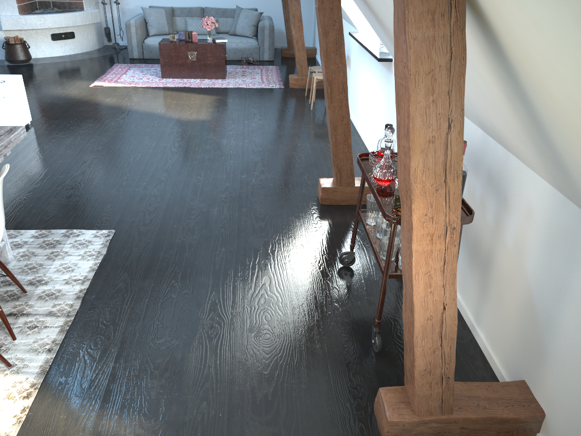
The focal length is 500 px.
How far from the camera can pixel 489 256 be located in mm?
2406

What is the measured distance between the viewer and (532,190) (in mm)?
2029

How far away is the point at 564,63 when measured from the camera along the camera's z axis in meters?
1.01

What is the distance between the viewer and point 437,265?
5.23ft

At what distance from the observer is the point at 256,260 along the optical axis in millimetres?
3123

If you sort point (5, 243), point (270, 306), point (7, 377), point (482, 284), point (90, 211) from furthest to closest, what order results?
point (90, 211) → point (5, 243) → point (270, 306) → point (482, 284) → point (7, 377)

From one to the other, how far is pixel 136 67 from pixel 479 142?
656 centimetres

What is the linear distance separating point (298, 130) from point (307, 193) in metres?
1.56

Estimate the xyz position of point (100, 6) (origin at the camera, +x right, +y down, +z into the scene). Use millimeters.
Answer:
(-3456, -3849, 9164)

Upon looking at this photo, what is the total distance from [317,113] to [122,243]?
3324mm

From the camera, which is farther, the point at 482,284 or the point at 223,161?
the point at 223,161

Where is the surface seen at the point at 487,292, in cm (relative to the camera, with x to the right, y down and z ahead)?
(95, 36, 243)

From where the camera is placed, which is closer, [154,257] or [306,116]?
[154,257]

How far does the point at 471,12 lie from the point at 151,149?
3856mm

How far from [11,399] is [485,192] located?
7.61 ft

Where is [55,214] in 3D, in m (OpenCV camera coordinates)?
(-1.67, -0.02, 3.57)

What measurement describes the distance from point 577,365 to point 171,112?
502cm

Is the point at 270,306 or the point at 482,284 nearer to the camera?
the point at 482,284

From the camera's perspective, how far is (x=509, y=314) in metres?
2.22

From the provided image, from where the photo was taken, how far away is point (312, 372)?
2.31 metres

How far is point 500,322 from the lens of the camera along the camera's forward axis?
2.31 metres

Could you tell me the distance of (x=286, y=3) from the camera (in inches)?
335

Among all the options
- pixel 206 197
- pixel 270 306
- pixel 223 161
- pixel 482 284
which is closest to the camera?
pixel 482 284
